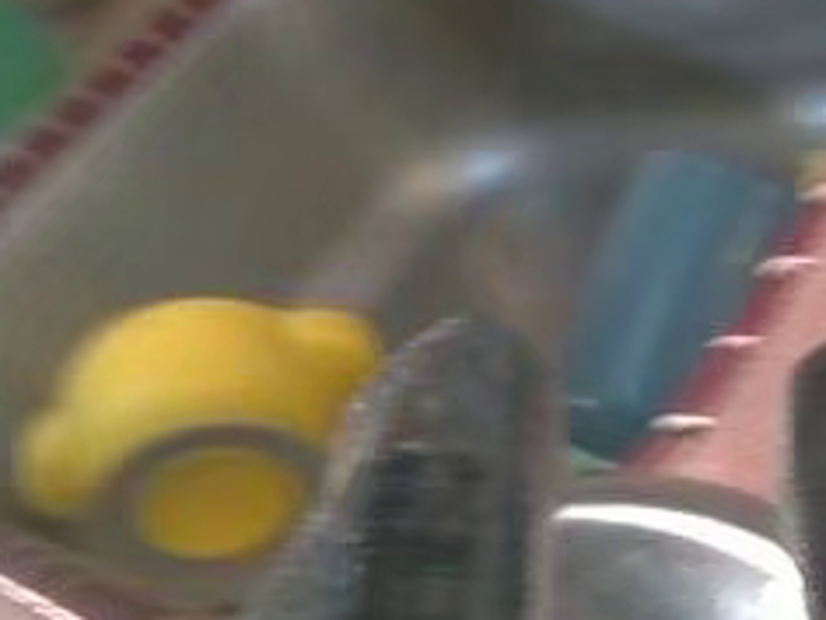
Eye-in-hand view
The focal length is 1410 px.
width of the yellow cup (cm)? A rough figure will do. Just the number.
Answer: 11
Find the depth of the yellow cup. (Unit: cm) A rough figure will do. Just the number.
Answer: 49
